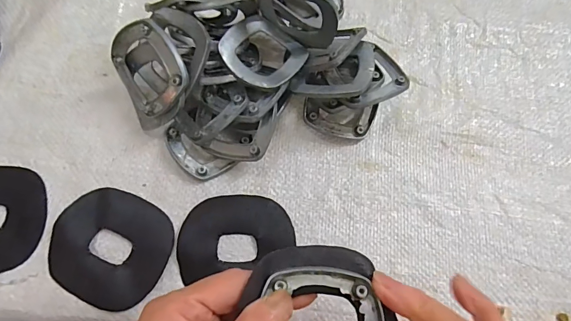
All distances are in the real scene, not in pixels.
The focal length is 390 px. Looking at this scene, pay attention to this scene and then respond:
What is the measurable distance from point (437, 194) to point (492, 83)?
11.3 cm

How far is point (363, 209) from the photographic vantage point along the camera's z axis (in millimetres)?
296

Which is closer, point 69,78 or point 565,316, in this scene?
point 565,316

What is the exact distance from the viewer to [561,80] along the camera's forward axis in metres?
0.339

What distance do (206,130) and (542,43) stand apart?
30.3 centimetres

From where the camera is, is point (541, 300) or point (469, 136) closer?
point (541, 300)

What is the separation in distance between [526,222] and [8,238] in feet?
1.236

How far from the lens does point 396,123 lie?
31.7 centimetres

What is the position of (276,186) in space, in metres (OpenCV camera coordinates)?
(-0.007, 0.020, 0.299)

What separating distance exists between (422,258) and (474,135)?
4.31 inches

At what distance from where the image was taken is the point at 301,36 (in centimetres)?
30.6

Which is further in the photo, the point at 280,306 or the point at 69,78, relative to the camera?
the point at 69,78

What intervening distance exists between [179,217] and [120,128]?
0.287ft

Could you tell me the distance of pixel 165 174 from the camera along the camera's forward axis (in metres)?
0.295

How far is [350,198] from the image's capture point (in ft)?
0.978

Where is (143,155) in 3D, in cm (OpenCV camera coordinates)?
(-10.9, -0.3, 30.0)

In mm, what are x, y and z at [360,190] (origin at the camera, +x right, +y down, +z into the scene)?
(57, 23, 300)

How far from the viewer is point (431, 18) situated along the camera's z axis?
1.152ft

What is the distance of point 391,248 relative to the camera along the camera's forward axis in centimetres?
28.8

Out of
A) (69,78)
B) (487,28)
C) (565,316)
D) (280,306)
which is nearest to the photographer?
(280,306)

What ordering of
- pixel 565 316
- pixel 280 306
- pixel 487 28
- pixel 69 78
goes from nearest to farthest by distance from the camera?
pixel 280 306
pixel 565 316
pixel 69 78
pixel 487 28

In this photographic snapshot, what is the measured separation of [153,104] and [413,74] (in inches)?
8.40

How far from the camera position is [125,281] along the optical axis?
0.877 feet
